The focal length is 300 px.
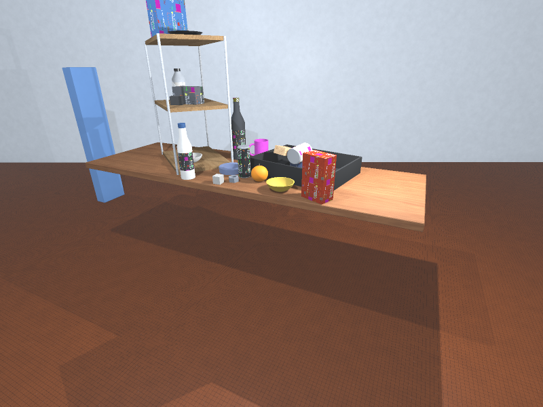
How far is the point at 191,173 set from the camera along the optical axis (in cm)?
128.6

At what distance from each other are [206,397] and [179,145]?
94.6 cm

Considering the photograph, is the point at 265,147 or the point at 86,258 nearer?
the point at 265,147

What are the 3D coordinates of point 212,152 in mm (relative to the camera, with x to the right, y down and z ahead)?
(-321, -273, 1626)

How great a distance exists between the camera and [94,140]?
95.02 inches

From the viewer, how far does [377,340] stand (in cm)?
127.3

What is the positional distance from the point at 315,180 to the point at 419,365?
2.723 feet

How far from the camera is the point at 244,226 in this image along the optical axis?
2.196 metres

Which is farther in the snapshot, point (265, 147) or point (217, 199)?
point (217, 199)

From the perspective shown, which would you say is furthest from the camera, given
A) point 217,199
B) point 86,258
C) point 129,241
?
point 217,199

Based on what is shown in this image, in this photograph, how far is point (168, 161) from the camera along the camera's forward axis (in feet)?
5.003

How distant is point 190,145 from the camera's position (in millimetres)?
1248

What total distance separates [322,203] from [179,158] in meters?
0.626

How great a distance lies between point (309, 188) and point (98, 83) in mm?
2165

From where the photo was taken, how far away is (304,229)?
2144mm

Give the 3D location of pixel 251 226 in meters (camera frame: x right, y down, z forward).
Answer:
(-0.146, 0.166, 2.195)

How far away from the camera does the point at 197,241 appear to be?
200.4cm

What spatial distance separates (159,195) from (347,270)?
1.844m

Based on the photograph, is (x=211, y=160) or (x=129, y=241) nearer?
(x=211, y=160)

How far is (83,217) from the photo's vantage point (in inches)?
92.33

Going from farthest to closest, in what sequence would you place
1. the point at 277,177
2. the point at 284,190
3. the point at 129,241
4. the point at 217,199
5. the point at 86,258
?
1. the point at 217,199
2. the point at 129,241
3. the point at 86,258
4. the point at 277,177
5. the point at 284,190

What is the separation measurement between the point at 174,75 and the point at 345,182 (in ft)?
3.104

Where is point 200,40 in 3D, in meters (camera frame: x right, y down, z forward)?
(-0.289, -0.664, 1.226)
